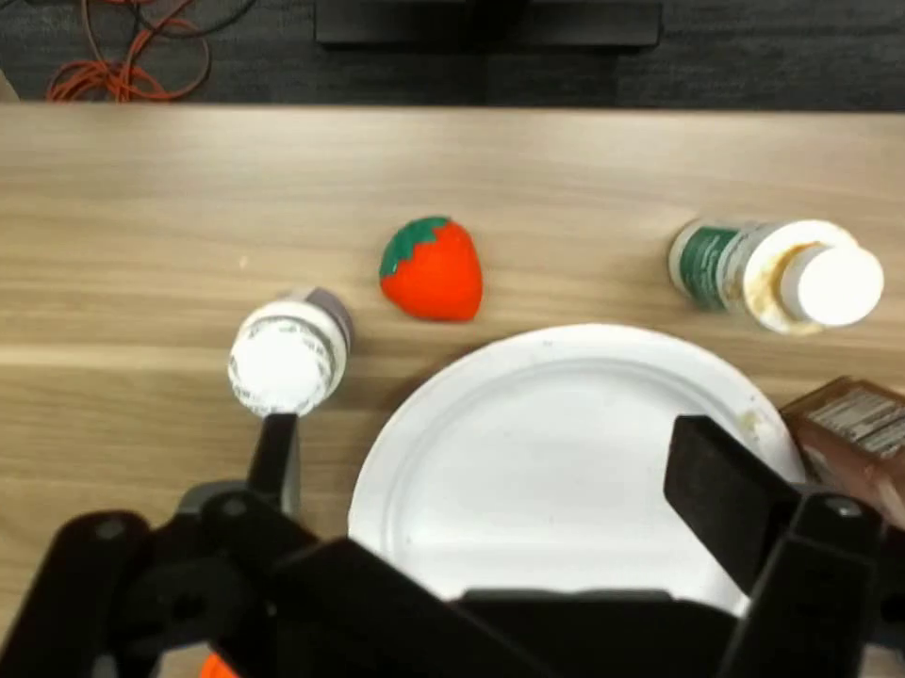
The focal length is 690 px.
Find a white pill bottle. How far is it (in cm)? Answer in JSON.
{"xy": [786, 274], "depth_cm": 24.0}
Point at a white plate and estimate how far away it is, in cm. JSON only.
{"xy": [509, 500], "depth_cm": 35.1}
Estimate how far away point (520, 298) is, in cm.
33.2
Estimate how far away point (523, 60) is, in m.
1.310
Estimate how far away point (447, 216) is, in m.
0.326
